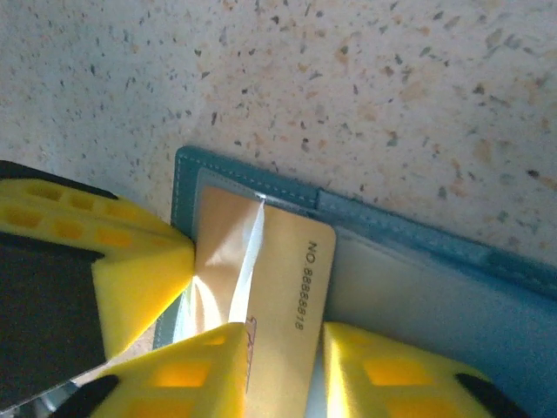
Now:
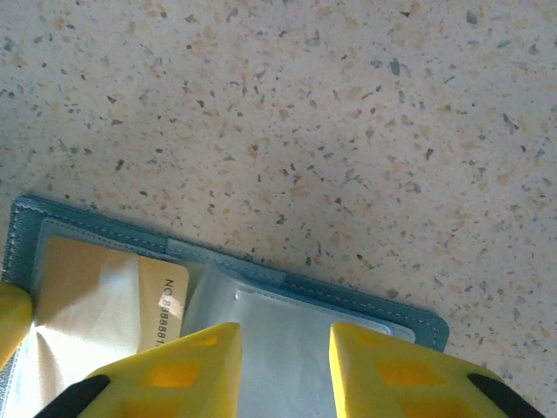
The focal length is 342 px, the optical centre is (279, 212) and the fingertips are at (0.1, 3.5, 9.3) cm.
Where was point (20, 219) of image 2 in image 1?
[182, 170]
